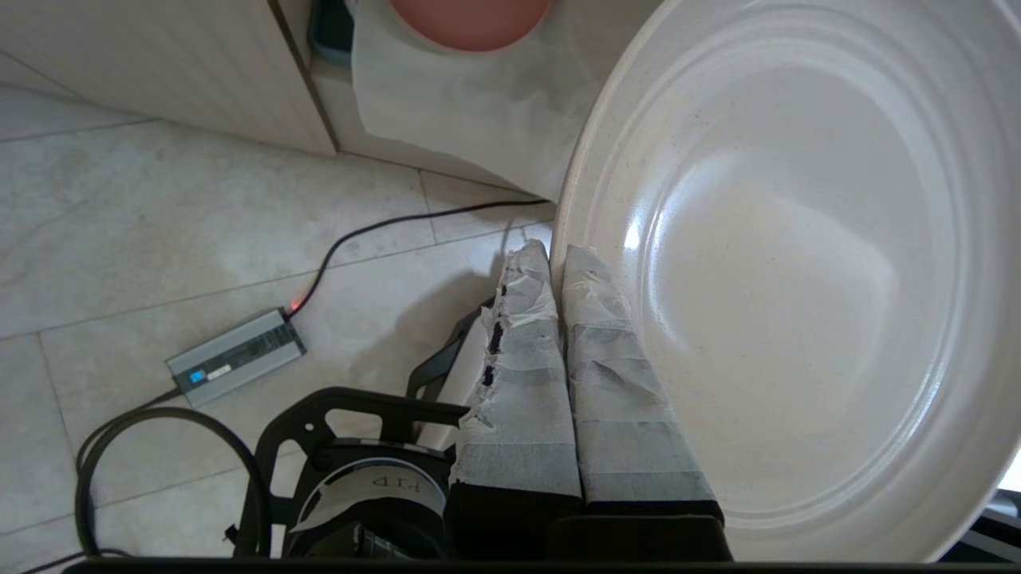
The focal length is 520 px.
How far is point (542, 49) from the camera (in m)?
0.60
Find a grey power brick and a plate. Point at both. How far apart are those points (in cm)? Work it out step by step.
Grey power brick: at (257, 347), depth ≈ 96.6 cm
Plate: at (792, 184), depth ≈ 17.0 cm
Offset across the image ≈ 58.5 cm
Depth offset = 96.6 - 17.0 = 79.6 cm
Distance = sqrt(offset across the image^2 + depth offset^2) = sqrt(58.5^2 + 79.6^2) = 98.8 cm
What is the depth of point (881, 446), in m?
0.19
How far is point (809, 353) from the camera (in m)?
0.18
